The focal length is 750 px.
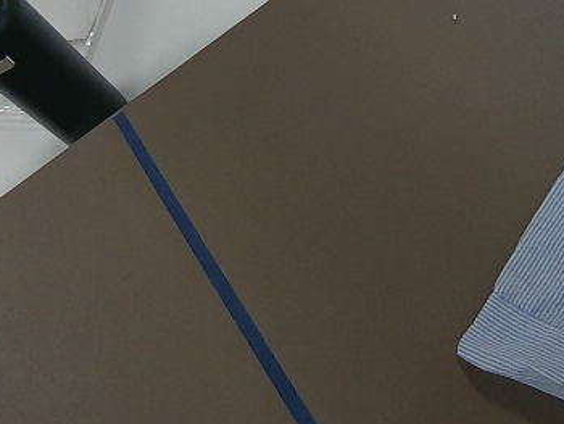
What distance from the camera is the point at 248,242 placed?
528 millimetres

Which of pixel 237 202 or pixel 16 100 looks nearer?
pixel 237 202

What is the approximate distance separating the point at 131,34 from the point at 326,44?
0.962 ft

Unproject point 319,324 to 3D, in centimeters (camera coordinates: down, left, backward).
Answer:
(7.2, -2.5, -49.0)

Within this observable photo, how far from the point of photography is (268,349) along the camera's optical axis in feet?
1.626

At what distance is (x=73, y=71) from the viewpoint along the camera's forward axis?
652 mm

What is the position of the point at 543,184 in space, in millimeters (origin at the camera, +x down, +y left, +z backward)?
(-17, -169, -473)

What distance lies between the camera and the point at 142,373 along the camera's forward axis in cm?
51.9

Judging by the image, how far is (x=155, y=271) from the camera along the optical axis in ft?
1.788

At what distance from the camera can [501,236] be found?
471 mm

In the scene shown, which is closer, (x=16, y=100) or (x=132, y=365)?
(x=132, y=365)

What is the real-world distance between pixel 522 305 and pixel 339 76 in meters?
0.217

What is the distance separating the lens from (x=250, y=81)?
1.905 feet

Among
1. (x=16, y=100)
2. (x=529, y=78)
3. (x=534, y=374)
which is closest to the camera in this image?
(x=534, y=374)

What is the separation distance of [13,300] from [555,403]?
385 mm

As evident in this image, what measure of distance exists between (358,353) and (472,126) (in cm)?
17.1

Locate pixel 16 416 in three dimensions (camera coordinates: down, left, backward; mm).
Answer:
(138, 179, -538)

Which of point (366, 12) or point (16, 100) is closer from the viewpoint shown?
point (366, 12)

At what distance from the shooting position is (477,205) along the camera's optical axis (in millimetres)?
483

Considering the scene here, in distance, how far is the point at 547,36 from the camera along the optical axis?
20.09 inches

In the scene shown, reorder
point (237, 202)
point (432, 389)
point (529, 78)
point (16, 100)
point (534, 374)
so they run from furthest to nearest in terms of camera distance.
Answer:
point (16, 100) > point (237, 202) > point (529, 78) > point (432, 389) > point (534, 374)

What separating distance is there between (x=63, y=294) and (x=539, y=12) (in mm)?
400

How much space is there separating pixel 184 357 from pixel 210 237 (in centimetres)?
8.3
